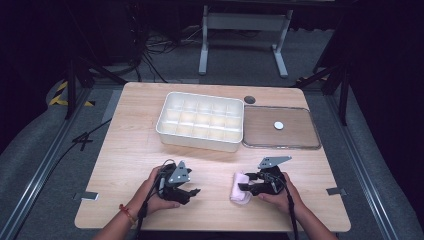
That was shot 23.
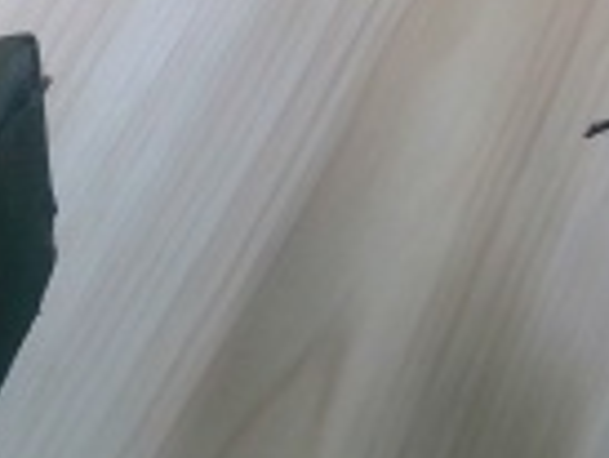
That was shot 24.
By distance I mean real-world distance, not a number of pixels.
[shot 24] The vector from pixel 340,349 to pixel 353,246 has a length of 1.4 centimeters.
